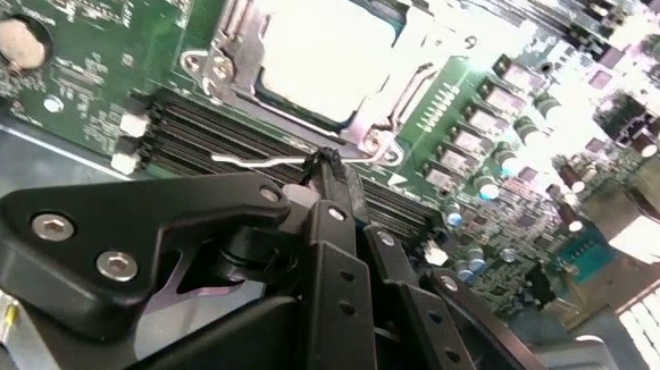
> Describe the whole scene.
A black mechanical gripper reaches over a green computer motherboard. A processor sits in a metal socket frame with a bent metal lever, next to a row of long black slots. Capacitors and other small components fill the right side of the board.
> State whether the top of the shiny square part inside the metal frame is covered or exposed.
Exposed
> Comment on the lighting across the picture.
The lighting is harsh, with strong glare washing out the processor's surface and parts of the upper right.
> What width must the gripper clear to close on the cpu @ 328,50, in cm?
5 cm
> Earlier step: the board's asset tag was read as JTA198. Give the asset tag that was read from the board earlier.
The asset tag was read as JTA198.
